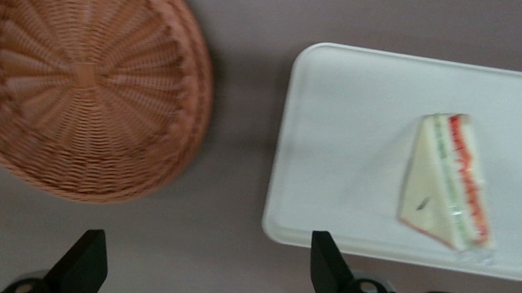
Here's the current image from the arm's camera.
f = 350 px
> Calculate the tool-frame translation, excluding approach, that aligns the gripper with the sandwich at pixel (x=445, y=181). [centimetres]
23.0 centimetres to the right and 4.1 centimetres down
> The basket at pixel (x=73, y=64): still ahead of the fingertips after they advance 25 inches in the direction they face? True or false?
False
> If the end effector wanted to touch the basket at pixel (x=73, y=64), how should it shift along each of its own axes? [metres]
0.175 metres to the left, 0.080 metres up and 0.254 metres forward
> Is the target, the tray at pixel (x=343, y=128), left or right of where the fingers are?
Right
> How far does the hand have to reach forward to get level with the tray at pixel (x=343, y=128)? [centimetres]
Approx. 25.2 centimetres
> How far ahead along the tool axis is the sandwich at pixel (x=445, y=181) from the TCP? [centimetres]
Approx. 19.2 centimetres
